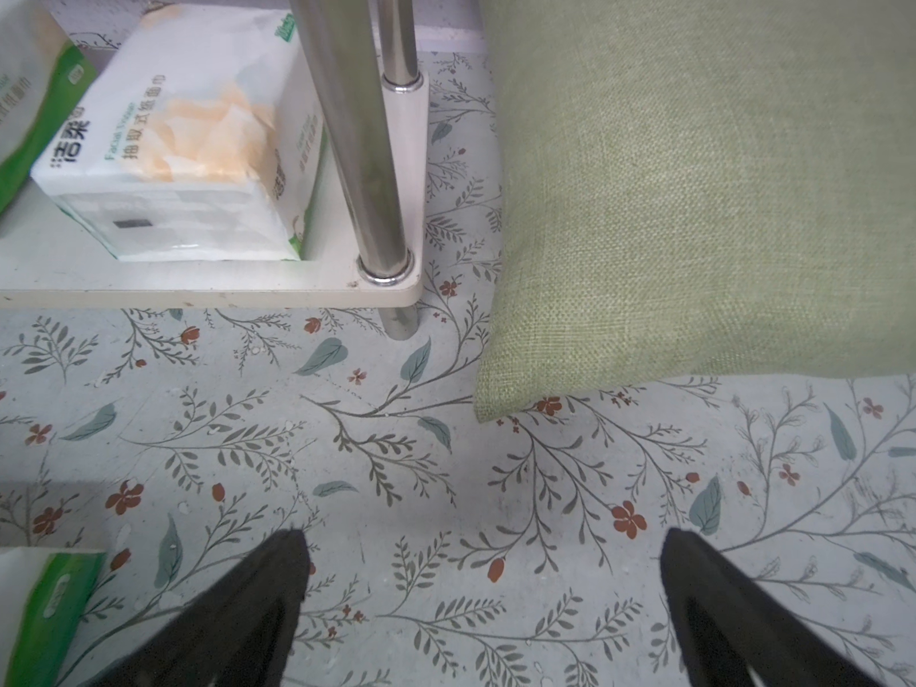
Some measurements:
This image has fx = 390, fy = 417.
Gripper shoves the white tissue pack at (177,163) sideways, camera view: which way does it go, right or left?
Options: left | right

left

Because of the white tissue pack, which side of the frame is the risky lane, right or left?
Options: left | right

left

